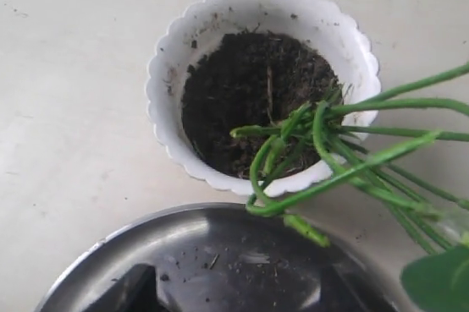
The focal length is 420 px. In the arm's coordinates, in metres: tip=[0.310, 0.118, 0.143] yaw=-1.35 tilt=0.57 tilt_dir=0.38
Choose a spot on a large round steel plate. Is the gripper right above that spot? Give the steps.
Large round steel plate: at (251, 243)
Spot straight below the gripper: (259, 280)
Gap right in the picture: about -0.005 m
Gap up in the picture: about 0.024 m
Picture right, in the arm's axes = (cos(yaw), sin(yaw)) = (cos(-1.35), sin(-1.35)) = (0.219, -0.976)
Picture up, in the arm's axes = (-sin(yaw), cos(yaw)) = (0.976, 0.219)
Move = gap right * picture right + gap up * picture up = -0.005 * (0.219, -0.976) + 0.024 * (0.976, 0.219) = (0.022, 0.010) m
Target = tip + move = (0.310, 0.118) + (0.022, 0.010) = (0.332, 0.128) m
Distance to move = sqrt(0.022^2 + 0.010^2) = 0.024 m
Lined up (within 0.02 m)? 0.024 >= 0.02, so no
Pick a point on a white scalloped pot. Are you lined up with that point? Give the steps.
White scalloped pot: at (165, 91)
Spot straight below the gripper: (259, 280)
Gap right in the picture: about -0.047 m
Gap up in the picture: about 0.098 m
Picture right, in the arm's axes = (cos(yaw), sin(yaw)) = (cos(-1.35), sin(-1.35)) = (0.219, -0.976)
Picture up, in the arm's axes = (-sin(yaw), cos(yaw)) = (0.976, 0.219)
Move = gap right * picture right + gap up * picture up = -0.047 * (0.219, -0.976) + 0.098 * (0.976, 0.219) = (0.085, 0.067) m
Target = tip + move = (0.310, 0.118) + (0.085, 0.067) = (0.395, 0.185) m
Distance to move = sqrt(0.085^2 + 0.067^2) = 0.108 m
Lined up (within 0.02 m)? 0.108 >= 0.02, so no
